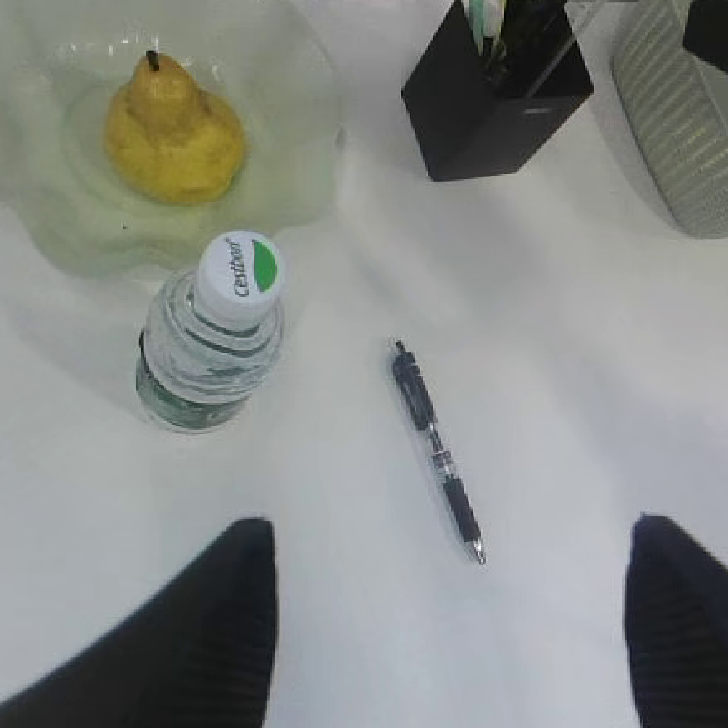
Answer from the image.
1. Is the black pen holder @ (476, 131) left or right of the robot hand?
right
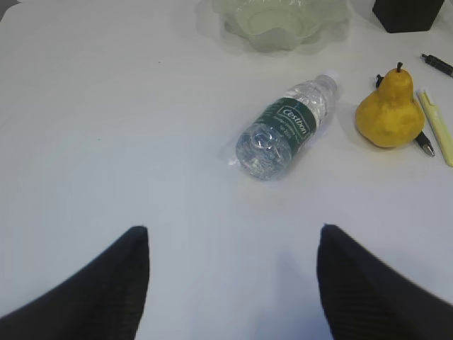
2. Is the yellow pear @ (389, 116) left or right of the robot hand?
right
